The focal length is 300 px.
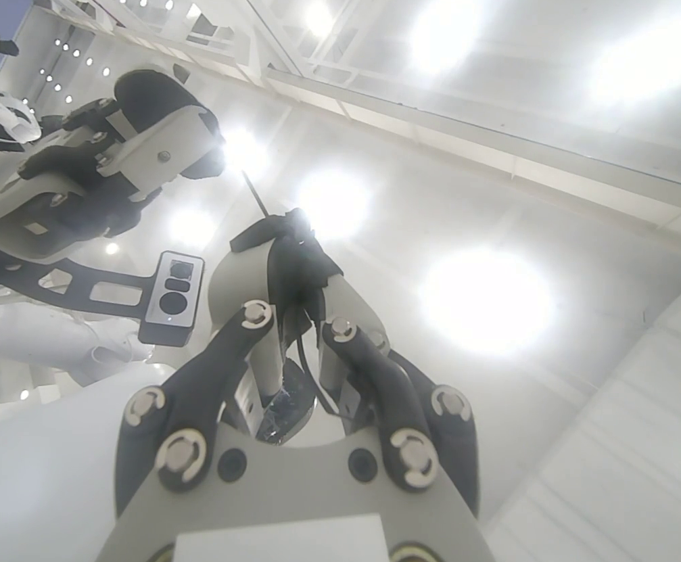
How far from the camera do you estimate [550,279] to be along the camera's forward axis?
2298 mm

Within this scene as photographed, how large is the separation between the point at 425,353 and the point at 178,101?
2612 mm

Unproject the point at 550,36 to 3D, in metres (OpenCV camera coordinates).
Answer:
(1.652, -1.974, 2.430)

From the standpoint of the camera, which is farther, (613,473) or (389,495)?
(613,473)

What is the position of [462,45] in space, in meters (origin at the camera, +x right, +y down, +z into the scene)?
(1.117, -2.202, 2.735)

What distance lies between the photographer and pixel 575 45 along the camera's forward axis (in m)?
2.325

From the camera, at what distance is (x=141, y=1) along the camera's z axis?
443.8cm

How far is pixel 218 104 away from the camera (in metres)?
4.322

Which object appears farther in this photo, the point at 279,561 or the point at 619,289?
the point at 619,289

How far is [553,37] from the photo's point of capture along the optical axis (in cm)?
241.4

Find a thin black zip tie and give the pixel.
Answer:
[255, 197]

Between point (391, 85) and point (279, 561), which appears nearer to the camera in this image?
point (279, 561)

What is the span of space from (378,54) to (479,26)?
3.172 feet

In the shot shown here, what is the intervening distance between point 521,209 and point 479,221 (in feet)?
0.945

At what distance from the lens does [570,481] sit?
1.836 meters

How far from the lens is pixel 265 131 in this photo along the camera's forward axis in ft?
12.352

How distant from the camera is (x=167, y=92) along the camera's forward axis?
0.133 m

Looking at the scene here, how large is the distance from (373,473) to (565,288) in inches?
104.15
